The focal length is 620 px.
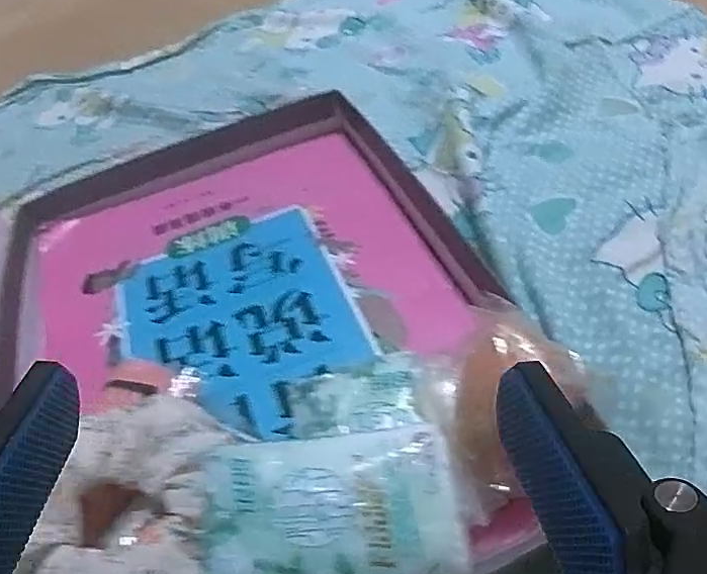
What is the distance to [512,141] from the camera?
357 millimetres

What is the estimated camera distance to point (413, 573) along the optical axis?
0.168m

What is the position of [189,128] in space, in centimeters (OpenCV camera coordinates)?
(-12.6, -12.1, 45.8)

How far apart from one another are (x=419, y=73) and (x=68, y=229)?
0.879ft

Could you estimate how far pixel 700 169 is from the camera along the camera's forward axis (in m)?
0.302

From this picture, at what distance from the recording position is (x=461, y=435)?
0.194 m

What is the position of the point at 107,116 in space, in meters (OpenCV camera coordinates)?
(-0.215, -0.147, 0.504)

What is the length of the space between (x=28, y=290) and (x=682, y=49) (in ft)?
1.522

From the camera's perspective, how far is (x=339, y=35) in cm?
51.7

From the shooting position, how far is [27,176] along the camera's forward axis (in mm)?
464

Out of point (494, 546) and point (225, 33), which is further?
point (225, 33)

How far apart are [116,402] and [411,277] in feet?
0.491

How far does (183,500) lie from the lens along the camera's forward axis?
7.74 inches

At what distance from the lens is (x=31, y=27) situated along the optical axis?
754 mm

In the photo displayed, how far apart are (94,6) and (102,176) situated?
0.528m

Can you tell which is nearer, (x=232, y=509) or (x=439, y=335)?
(x=232, y=509)

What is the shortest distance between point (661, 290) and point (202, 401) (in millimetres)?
214

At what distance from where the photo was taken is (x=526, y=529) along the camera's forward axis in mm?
205

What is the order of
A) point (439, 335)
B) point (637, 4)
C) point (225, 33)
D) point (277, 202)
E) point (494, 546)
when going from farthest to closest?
point (225, 33)
point (637, 4)
point (277, 202)
point (439, 335)
point (494, 546)

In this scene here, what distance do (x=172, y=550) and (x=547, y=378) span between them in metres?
0.136

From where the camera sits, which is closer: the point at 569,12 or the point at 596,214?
the point at 596,214

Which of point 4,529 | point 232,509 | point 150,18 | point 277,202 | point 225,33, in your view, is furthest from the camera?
point 150,18

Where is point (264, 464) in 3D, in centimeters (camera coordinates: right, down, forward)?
(-2.6, 5.5, 18.7)
